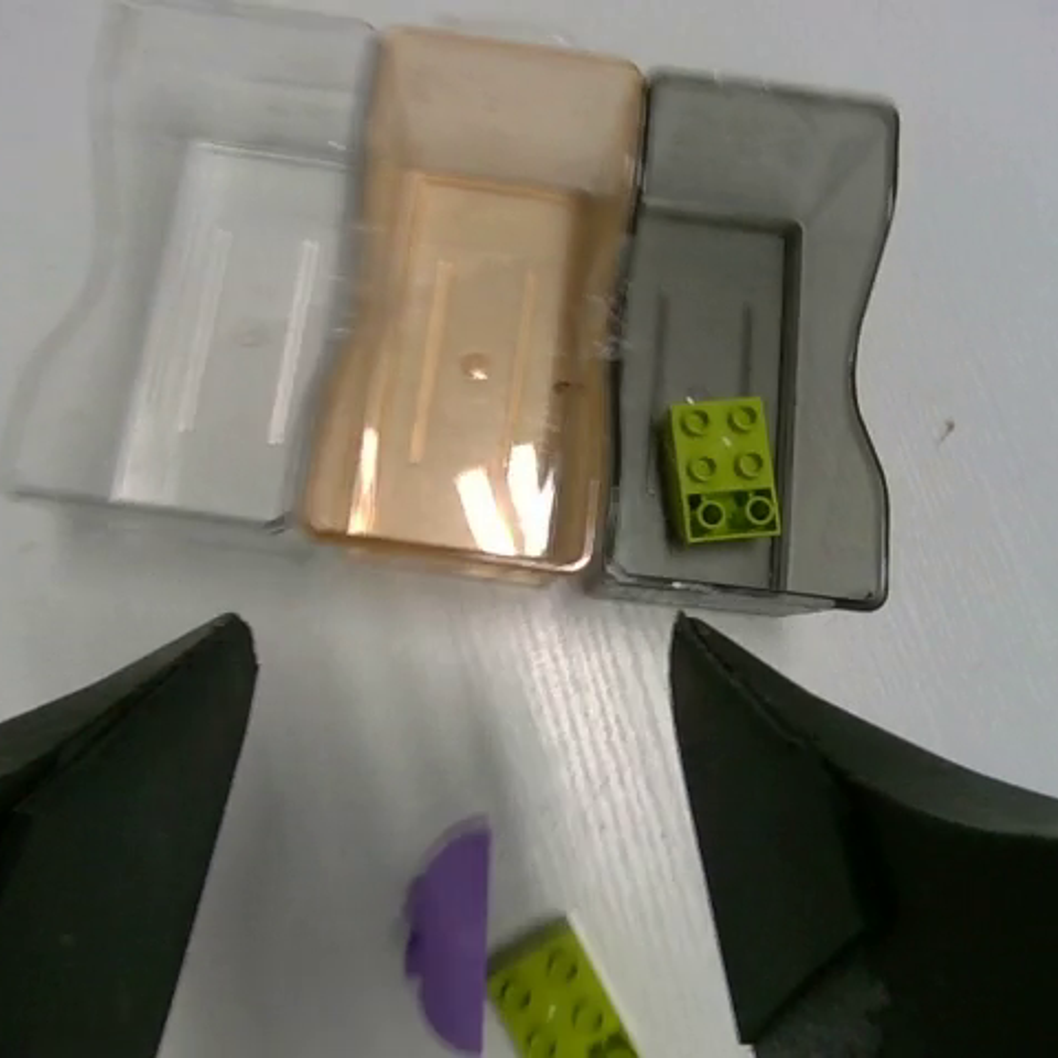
Can the hand, opened 7.5 cm, get around the sorted green brick @ [719, 483]?
Yes.

